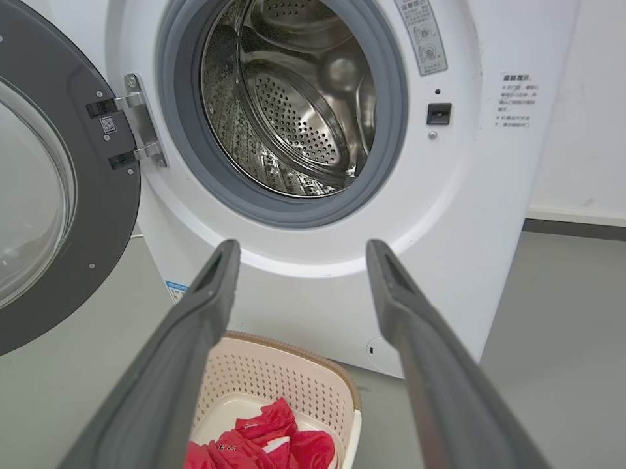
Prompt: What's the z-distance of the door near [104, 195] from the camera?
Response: 0.444 m.

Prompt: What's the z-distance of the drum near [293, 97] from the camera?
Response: 0.766 m.

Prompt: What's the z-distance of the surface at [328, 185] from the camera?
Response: 0.776 m.

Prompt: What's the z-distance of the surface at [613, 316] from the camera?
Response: 0.690 m.

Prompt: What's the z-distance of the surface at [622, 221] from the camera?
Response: 0.838 m.

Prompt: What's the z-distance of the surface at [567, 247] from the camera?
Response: 0.885 m.

